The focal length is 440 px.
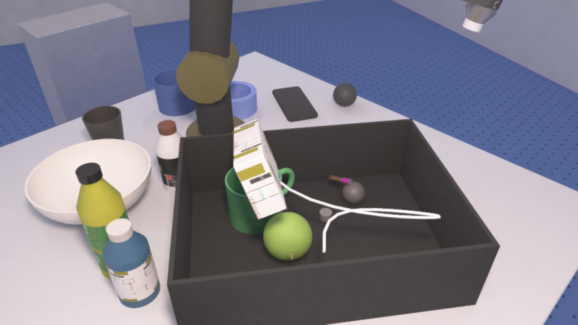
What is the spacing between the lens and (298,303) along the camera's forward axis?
0.552 meters

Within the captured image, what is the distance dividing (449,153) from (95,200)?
66.7 centimetres

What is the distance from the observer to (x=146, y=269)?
1.915 ft

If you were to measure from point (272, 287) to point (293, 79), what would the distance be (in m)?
0.736

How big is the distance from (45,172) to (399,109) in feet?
7.317

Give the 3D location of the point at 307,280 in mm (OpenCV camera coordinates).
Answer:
(22, 141, 527)

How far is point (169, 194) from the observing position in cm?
80.0

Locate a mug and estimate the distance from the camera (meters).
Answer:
(171, 95), 0.983 meters

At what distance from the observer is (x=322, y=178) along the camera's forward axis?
0.824m

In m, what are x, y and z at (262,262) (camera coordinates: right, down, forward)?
(-0.040, 0.151, 0.671)

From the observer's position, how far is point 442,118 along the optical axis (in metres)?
2.600

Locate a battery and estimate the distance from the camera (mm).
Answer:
[340, 179], 762 mm

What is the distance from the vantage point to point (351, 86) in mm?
1019

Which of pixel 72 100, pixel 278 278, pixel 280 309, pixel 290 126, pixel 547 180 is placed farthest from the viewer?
pixel 72 100

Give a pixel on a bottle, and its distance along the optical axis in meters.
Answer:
(168, 153), 0.748 meters

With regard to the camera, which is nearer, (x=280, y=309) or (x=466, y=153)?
(x=280, y=309)

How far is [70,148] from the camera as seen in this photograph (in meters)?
0.803

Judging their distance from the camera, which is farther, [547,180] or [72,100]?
[72,100]

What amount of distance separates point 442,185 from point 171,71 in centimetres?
67.8

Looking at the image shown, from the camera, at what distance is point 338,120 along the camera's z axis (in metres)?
0.999
